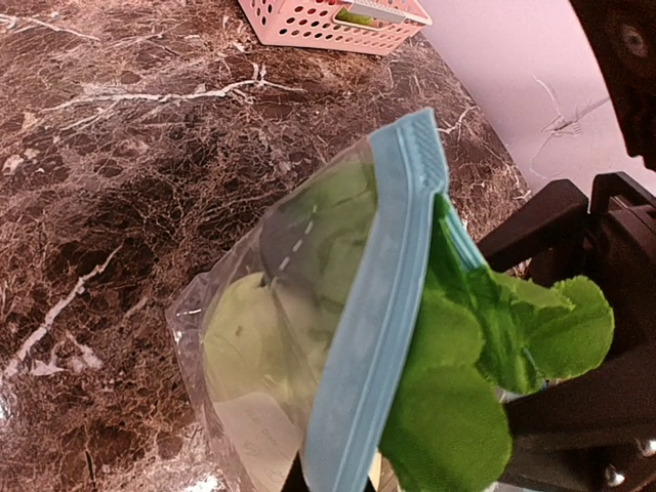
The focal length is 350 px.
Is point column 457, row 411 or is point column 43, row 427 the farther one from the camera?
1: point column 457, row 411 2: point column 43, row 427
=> 2: point column 43, row 427
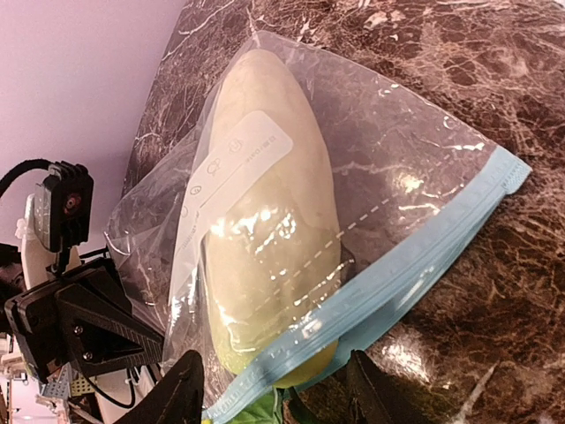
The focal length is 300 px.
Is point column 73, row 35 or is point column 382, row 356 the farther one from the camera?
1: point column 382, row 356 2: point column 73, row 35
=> 2: point column 73, row 35
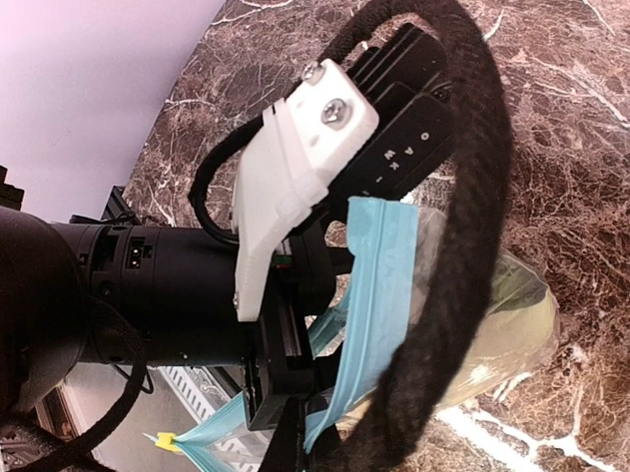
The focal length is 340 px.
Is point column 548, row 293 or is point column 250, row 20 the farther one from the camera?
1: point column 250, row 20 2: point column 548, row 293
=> 1: point column 250, row 20
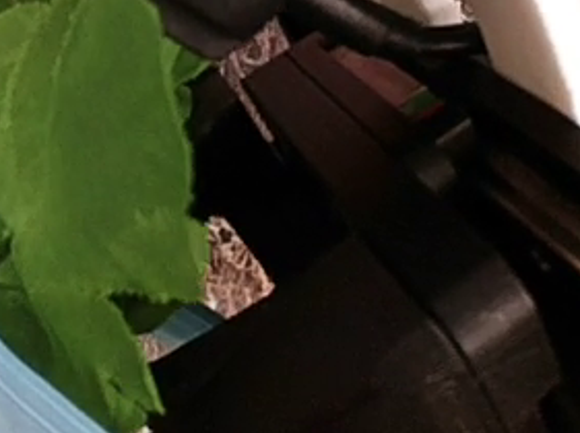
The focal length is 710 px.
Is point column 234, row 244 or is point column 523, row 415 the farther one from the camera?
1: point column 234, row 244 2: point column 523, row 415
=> 1: point column 234, row 244
